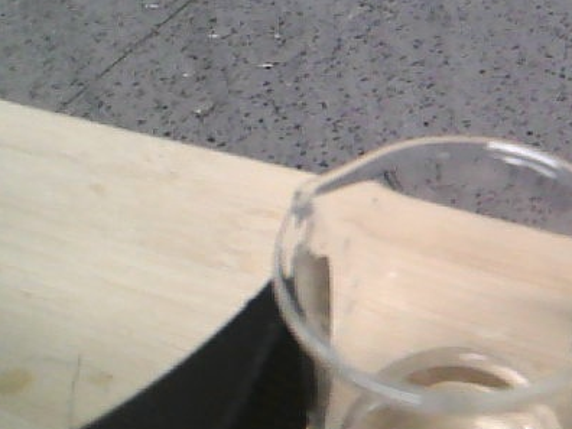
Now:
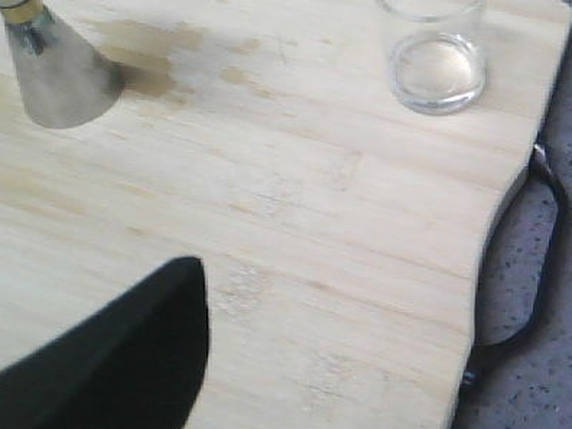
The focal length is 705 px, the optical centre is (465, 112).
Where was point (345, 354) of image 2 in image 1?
out of view
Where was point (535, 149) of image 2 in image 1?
out of view
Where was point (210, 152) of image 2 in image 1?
out of view
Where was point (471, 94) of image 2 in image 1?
out of view
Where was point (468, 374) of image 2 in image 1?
out of view
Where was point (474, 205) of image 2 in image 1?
out of view
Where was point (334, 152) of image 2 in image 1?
out of view
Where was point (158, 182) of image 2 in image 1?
out of view
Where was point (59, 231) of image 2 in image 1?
out of view
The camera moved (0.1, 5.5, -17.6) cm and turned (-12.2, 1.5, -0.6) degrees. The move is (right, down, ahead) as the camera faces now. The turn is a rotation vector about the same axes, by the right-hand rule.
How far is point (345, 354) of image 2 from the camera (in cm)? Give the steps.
Match in image 1: out of view, so can't triangulate
Depth by eye ~ 23.7 cm
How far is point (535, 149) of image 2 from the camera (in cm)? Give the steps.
Match in image 1: out of view, so can't triangulate
Depth by eye ~ 29.8 cm
